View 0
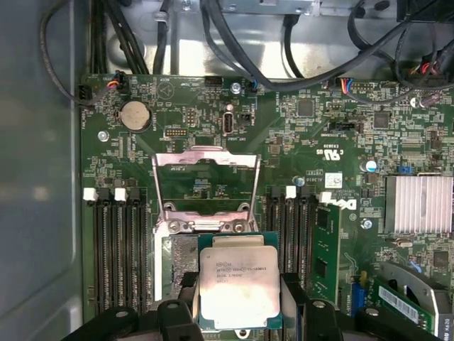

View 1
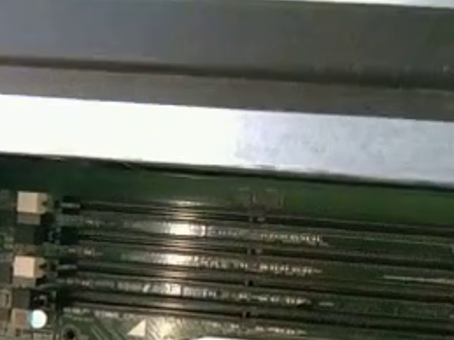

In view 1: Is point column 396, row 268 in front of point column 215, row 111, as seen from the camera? no
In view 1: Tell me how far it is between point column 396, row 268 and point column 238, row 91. around 6.0 inches
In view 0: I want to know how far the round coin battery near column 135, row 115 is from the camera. around 7.7 inches
